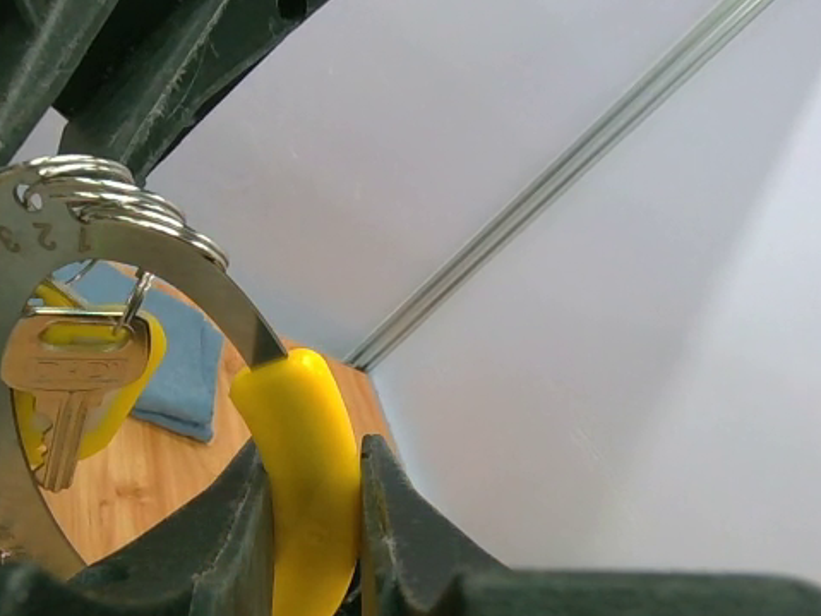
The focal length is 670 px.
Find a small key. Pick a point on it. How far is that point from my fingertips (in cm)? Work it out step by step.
Where the fingertips would meet: pixel (320, 450), depth ≈ 14.9 cm
Small key: pixel (71, 376), depth ≈ 11.9 cm
Forward = object depth − fingertip depth = 11.9 − 14.9 = -3.0 cm
Right of the fingertips ≈ -4.3 cm
Down from the fingertips ≈ -1.7 cm
Straight-line distance = √(forward² + right² + down²) = √((-3.0)² + (-4.3)² + (-1.7)²) = 5.5 cm
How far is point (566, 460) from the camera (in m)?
0.792
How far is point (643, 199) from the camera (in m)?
0.830
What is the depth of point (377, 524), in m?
0.094
